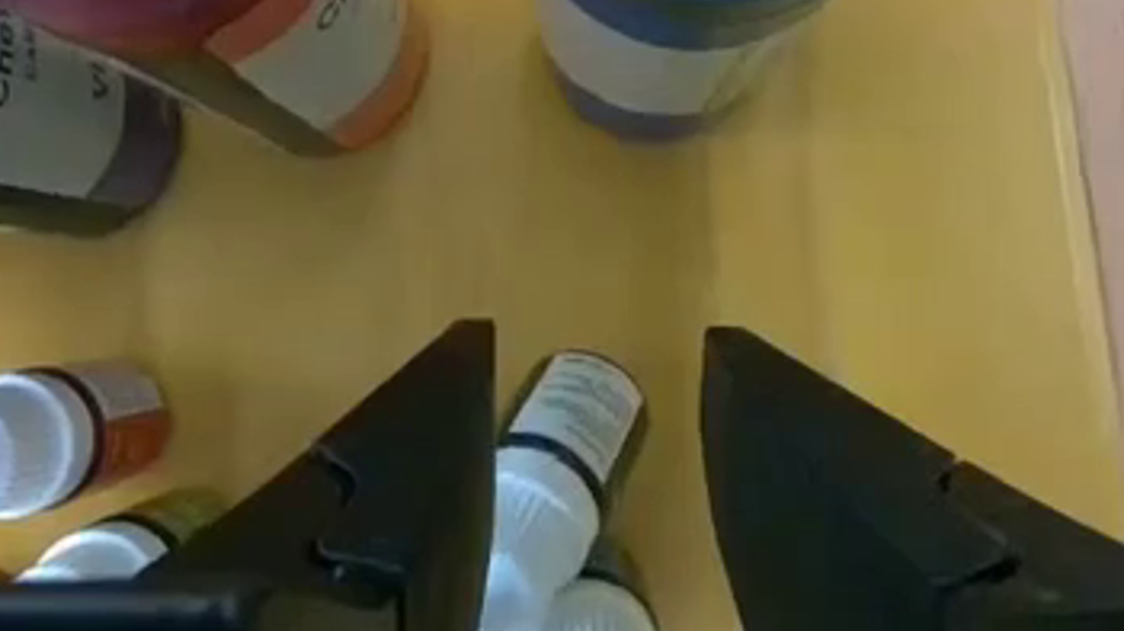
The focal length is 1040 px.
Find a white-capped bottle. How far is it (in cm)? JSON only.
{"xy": [49, 430], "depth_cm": 12.5}
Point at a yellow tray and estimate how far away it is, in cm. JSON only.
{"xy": [859, 225], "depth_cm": 15.6}
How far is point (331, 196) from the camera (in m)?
0.162
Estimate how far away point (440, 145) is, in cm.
16.2
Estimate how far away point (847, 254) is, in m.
0.156
